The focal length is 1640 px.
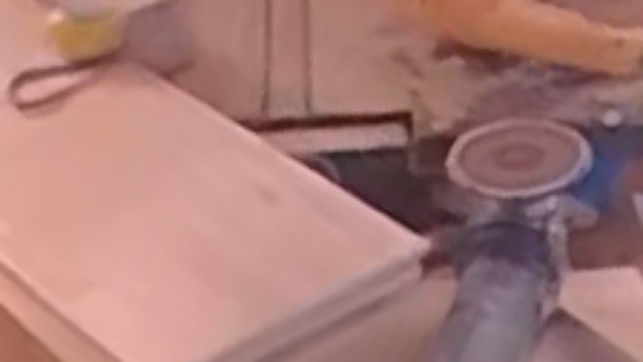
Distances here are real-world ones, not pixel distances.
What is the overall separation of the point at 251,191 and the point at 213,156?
4.8cm

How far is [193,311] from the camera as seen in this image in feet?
3.22

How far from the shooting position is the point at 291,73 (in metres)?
1.43

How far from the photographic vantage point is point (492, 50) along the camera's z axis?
1.39 metres

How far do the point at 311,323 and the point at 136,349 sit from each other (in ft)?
0.40

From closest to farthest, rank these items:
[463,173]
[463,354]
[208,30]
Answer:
[463,354] → [463,173] → [208,30]

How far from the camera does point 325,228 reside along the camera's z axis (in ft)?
3.59

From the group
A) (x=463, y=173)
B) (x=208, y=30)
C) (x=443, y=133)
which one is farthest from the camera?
(x=208, y=30)

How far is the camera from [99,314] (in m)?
0.99

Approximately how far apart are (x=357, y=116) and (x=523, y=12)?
0.17m

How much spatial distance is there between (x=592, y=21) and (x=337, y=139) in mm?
232

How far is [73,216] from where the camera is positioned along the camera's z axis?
43.43 inches

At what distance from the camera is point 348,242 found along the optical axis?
3.511ft

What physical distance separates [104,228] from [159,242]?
0.05m

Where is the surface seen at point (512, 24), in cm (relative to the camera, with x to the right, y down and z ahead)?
(16.2, -13.3, 139.0)

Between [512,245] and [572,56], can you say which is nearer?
[512,245]

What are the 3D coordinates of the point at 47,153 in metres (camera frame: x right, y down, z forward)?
(-0.195, -0.020, 1.204)

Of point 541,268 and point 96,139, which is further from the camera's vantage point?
point 96,139

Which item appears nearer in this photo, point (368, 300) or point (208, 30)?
point (368, 300)

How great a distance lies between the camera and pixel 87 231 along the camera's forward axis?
1075mm

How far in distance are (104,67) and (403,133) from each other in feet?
0.78

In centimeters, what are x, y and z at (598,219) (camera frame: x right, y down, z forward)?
(23.2, 3.3, 136.7)

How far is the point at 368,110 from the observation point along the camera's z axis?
1.34 m
